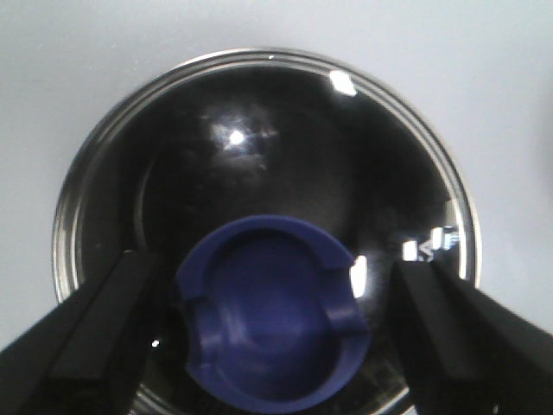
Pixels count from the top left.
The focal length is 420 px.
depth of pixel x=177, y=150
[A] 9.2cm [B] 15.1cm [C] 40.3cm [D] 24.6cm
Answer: D
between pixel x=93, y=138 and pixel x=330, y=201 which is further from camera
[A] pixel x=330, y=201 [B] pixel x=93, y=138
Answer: A
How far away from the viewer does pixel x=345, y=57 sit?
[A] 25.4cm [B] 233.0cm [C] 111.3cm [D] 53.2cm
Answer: A
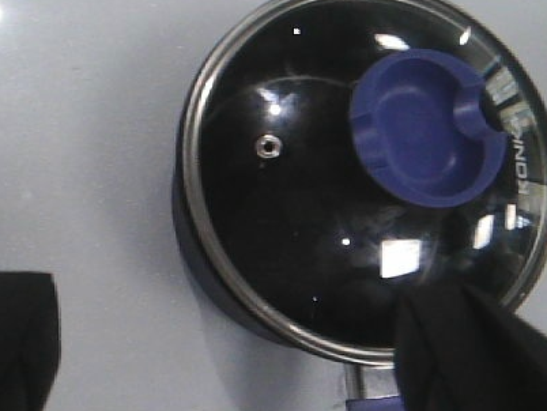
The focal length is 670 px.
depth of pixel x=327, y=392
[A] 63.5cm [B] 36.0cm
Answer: B
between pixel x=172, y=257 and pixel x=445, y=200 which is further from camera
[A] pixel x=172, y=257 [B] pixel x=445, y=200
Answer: A
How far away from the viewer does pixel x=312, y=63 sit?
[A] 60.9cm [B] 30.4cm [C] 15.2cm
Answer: B
